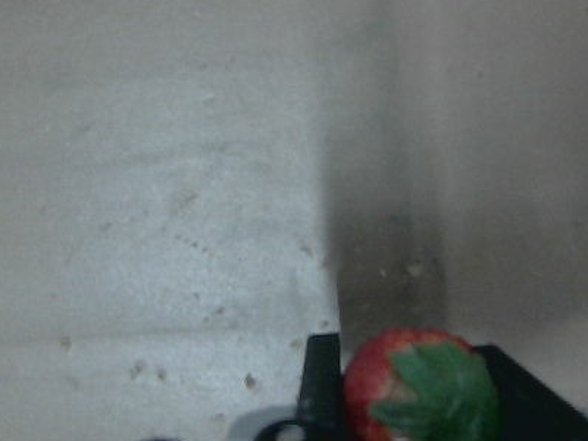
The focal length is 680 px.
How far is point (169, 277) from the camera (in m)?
0.168
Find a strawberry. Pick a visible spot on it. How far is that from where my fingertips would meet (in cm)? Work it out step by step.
Where the fingertips would meet: at (408, 378), depth ~ 16.0 cm
Strawberry: at (421, 396), depth ~ 12.4 cm
Ahead = object depth - fingertip depth = 12.4 - 16.0 = -3.6 cm
Right of the fingertips ~ 0.0 cm
Down from the fingertips ~ -1.0 cm
Distance = sqrt(ahead**2 + right**2 + down**2) = sqrt((-3.6)**2 + 0.0**2 + (-1.0)**2) = 3.7 cm
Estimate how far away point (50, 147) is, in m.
0.166
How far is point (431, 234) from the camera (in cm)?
16.0
